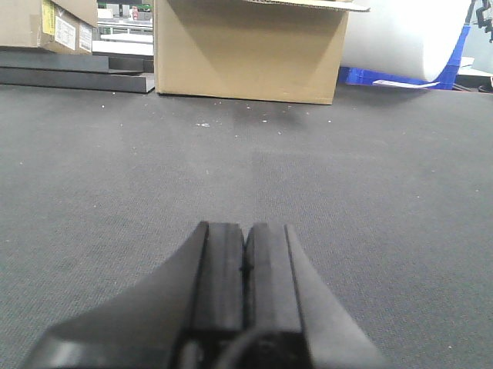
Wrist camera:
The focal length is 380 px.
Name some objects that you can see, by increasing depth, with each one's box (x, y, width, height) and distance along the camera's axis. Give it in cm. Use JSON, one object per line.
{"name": "brown cardboard box", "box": [0, 0, 97, 54], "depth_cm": 87.9}
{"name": "brown cardboard box", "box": [154, 0, 215, 104], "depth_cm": 90.2}
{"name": "white plastic roll", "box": [341, 0, 130, 81], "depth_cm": 100.3}
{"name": "blue plastic crate", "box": [338, 25, 132, 65], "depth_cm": 156.1}

